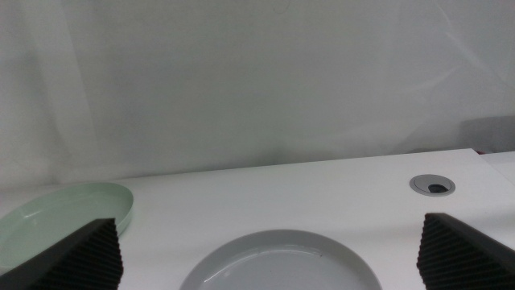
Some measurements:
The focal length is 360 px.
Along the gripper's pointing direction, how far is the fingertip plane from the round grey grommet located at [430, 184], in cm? Roughly 35.5 cm.
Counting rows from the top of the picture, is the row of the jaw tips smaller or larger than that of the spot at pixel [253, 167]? Larger.
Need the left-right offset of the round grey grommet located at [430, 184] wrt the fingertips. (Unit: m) Right 0.230 m.
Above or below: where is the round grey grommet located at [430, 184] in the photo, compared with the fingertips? Above.
